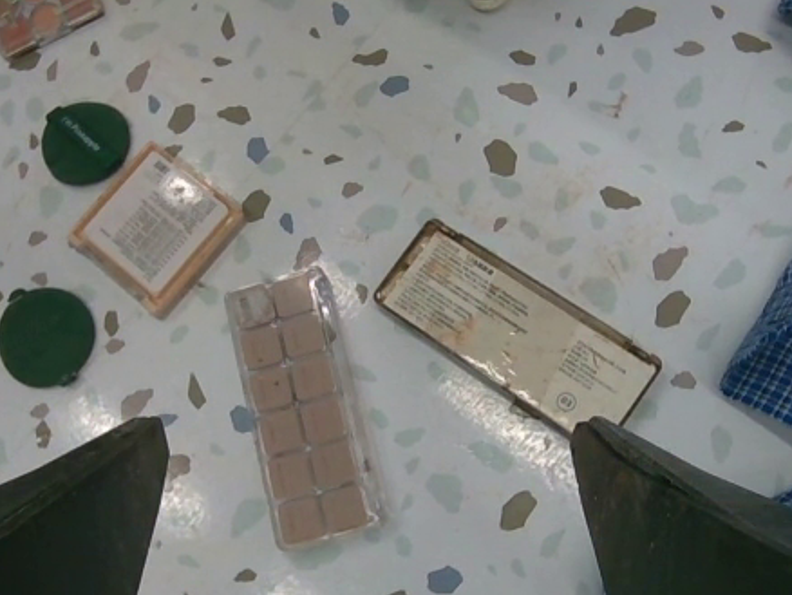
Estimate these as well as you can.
[request] In a copy of this image mirrored top-to-bottom, is the palette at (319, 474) to the left or right of the round green disc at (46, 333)?
[reply] right
[request] Is the round green disc neither right of the centre nor in the exact middle of the photo?
[reply] yes
[request] If a scanner read this picture from top to bottom, which of the round green disc or the palette would get scanned first?
[reply] the round green disc
[request] Cropping in from just one edge, from which edge, bottom or top, would the round green disc survive longer than the palette?
[reply] bottom
